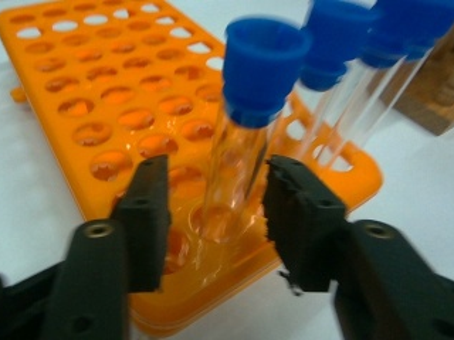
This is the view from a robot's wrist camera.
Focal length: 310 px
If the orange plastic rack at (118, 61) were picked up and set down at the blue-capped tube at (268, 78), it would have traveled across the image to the right.
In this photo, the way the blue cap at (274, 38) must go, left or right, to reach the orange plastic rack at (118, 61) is left.
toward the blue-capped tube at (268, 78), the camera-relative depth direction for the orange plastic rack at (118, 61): closer
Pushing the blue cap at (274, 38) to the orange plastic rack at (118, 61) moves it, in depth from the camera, farther
